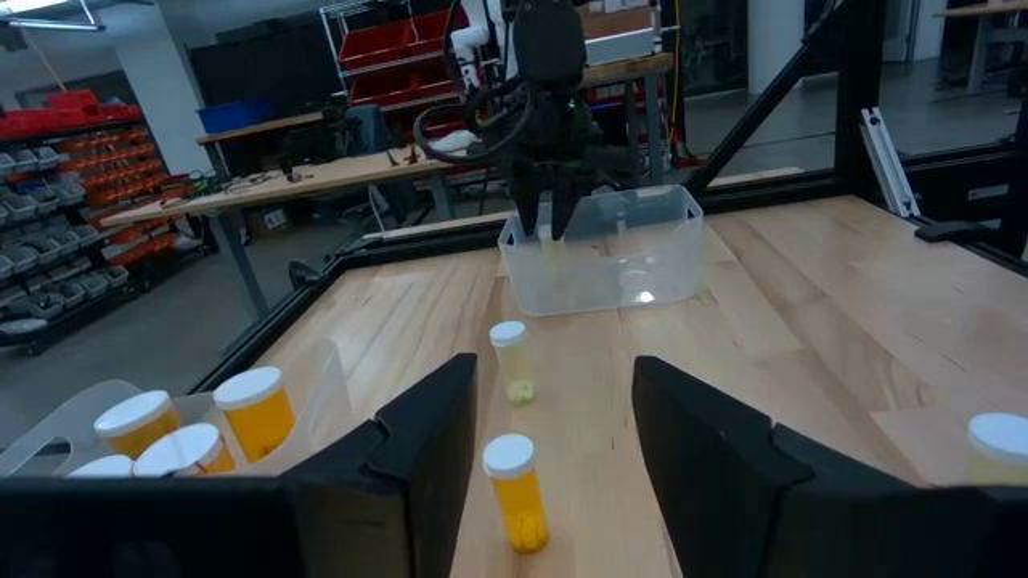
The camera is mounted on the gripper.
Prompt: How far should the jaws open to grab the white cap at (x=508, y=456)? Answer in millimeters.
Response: 26 millimetres

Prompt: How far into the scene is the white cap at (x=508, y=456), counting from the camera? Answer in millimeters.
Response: 262 millimetres

